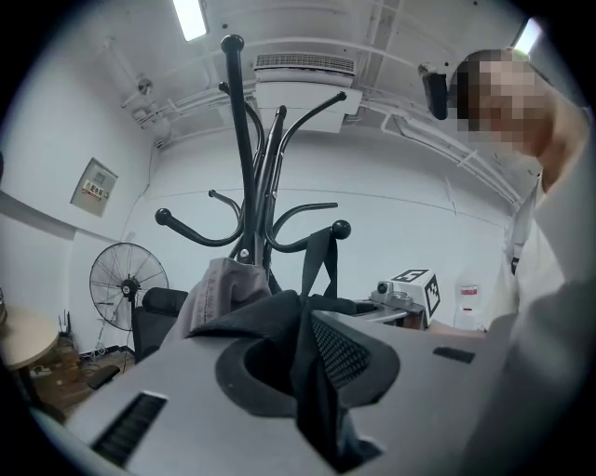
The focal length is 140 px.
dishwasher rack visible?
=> No.
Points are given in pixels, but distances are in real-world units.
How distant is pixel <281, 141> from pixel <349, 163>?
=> Approx. 142.8 centimeters.
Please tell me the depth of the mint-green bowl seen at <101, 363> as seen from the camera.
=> There isn't a mint-green bowl in this view.
